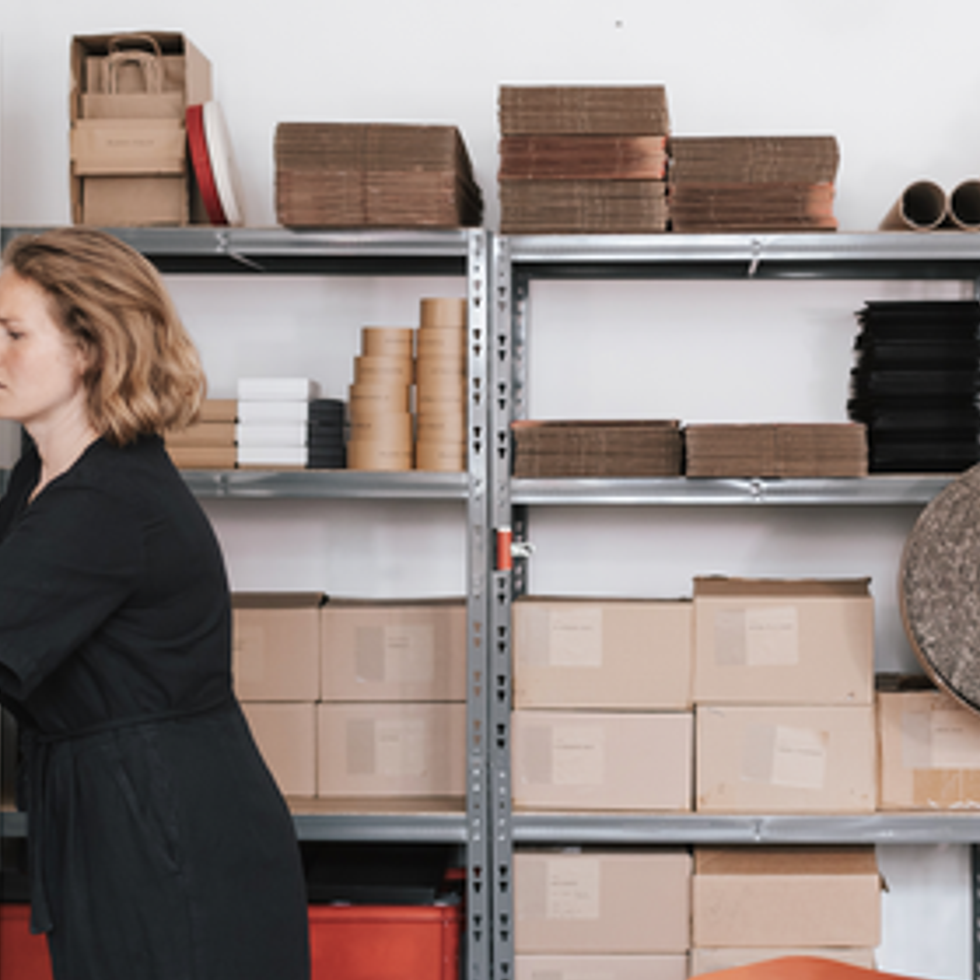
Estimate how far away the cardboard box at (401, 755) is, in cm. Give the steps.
Endpoints: (317, 750), (464, 750)
Real span ≈ 28.3 cm
Span in the image = 464 - 317 = 147 px
Focal length ≈ 1650 px
Depth = focal length × real span / span in the image = 1650 × 28.3 / 147 = 317.7 cm
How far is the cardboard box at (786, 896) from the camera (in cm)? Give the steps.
Endpoints: (691, 896), (881, 896)
Real span ≈ 35.7 cm
Span in the image = 881 - 691 = 190 px
Depth = focal length × real span / span in the image = 1650 × 35.7 / 190 = 310.0 cm
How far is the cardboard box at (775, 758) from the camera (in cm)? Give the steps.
Endpoints: (696, 757), (877, 757)
Real span ≈ 34.1 cm
Span in the image = 877 - 696 = 181 px
Depth = focal length × real span / span in the image = 1650 × 34.1 / 181 = 310.9 cm
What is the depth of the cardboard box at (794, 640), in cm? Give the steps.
Endpoints: (692, 640), (873, 640)
Real span ≈ 34.1 cm
Span in the image = 873 - 692 = 181 px
Depth = focal length × real span / span in the image = 1650 × 34.1 / 181 = 310.9 cm
